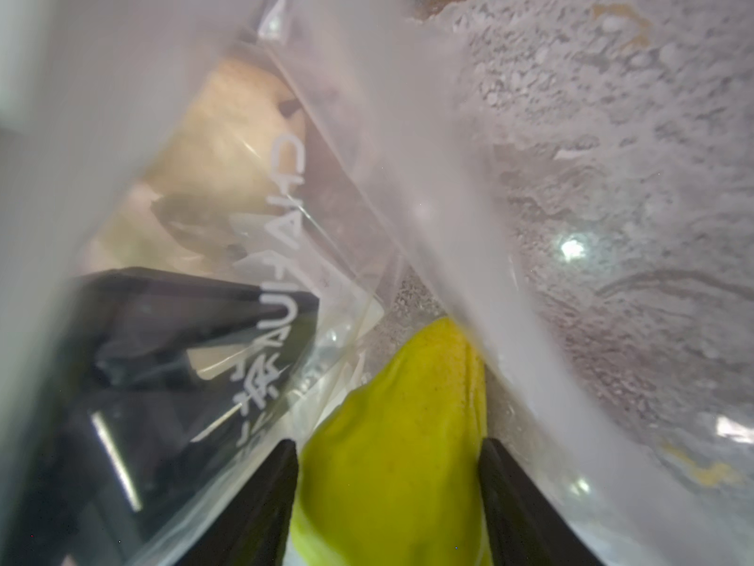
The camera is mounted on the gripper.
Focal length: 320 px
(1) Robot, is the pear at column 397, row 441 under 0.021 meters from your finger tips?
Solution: yes
